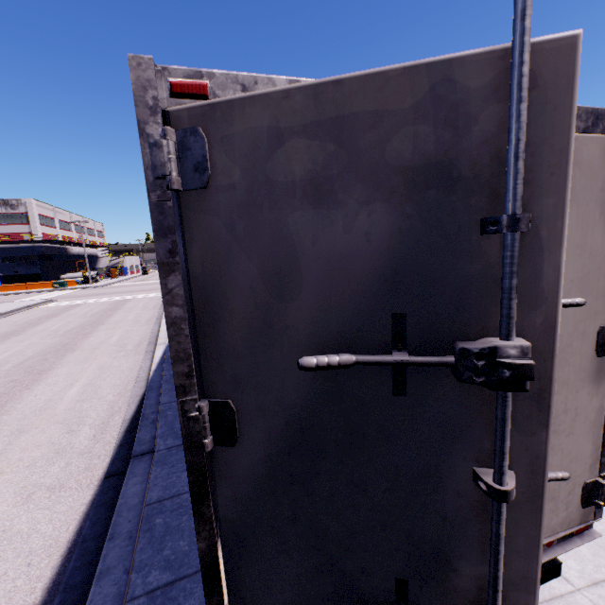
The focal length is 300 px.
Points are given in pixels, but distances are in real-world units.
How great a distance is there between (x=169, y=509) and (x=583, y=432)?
4.27 meters

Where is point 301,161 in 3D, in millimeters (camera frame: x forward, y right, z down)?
(1021, -5, -477)

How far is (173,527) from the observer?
349 centimetres

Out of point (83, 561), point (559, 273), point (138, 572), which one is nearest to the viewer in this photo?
point (559, 273)

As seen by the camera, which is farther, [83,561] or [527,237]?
[83,561]

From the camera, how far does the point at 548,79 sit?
84cm

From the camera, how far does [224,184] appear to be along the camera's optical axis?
1.09 metres

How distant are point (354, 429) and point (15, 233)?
71.2 meters

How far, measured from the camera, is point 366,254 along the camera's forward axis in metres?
1.03

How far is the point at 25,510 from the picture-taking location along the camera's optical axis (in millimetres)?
4207

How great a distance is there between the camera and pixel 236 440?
1.26m

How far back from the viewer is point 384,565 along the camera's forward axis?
4.03 feet

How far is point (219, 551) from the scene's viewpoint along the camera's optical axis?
2129mm

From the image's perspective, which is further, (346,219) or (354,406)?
(354,406)

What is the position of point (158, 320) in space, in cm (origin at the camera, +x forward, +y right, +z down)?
(1661, -792, 101)

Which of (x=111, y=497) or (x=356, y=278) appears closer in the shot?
(x=356, y=278)

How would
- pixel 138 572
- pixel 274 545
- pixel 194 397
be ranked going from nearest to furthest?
pixel 194 397
pixel 274 545
pixel 138 572

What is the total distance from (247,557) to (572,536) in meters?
2.43

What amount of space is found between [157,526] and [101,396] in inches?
213

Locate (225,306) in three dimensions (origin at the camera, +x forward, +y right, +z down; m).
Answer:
(1.17, -0.30, 0.02)

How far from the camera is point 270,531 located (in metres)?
1.32

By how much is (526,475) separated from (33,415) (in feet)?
30.6

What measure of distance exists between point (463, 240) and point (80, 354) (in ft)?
45.6
